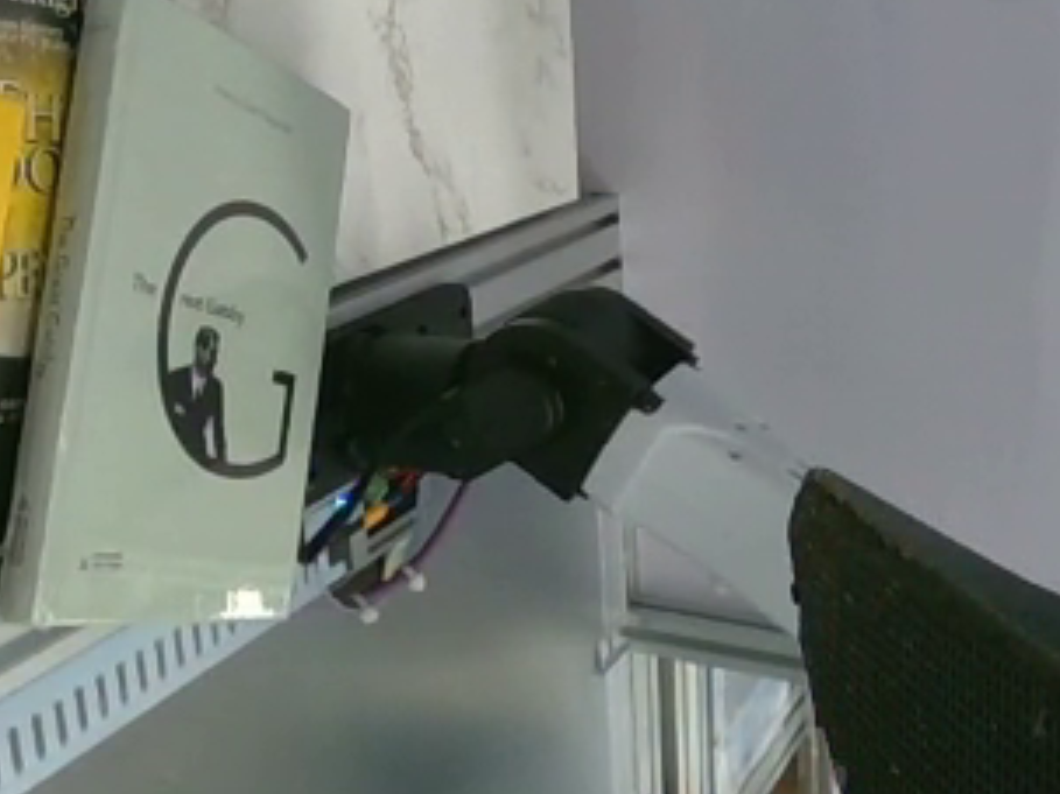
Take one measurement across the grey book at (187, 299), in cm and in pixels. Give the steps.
True size ≈ 21.2 cm
Edges: (141, 620), (226, 35)
Size in pixels = √((226 - 141)² + (620 - 35)²) = 591 px
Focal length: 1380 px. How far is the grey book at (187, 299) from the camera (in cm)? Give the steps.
Depth = focal length · true size / size in pixels = 1380 · 21.2 / 591 = 49.5 cm
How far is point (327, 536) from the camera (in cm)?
62.2
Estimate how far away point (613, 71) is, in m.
0.85
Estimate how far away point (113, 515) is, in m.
0.46
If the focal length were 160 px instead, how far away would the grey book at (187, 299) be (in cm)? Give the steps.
Depth = focal length · true size / size in pixels = 160 · 21.2 / 591 = 5.7 cm
